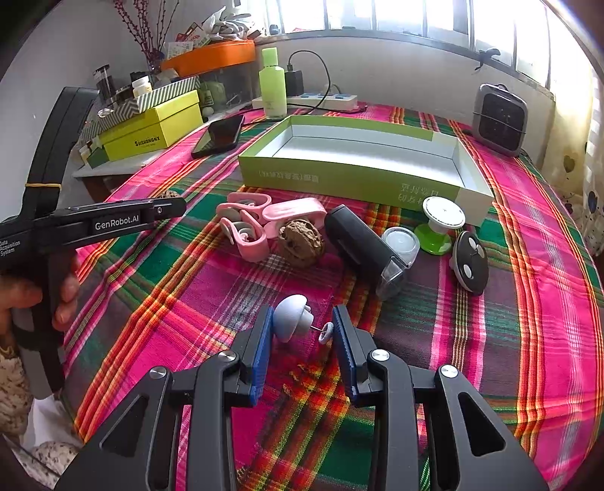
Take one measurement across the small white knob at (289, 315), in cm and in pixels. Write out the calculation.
Actual size ≈ 1.8 cm
Edges: (282, 300), (299, 334)
Size in pixels = √((299 - 282)² + (334 - 300)²) = 38 px
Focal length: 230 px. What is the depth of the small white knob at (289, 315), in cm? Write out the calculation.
Distance = focal length × actual size / size in pixels = 230 × 1.8 / 38 = 10.9 cm
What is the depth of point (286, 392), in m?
0.104
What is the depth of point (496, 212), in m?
0.177
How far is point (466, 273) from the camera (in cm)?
12.2
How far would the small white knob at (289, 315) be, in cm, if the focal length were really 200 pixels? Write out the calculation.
Distance = focal length × actual size / size in pixels = 200 × 1.8 / 38 = 9.5 cm
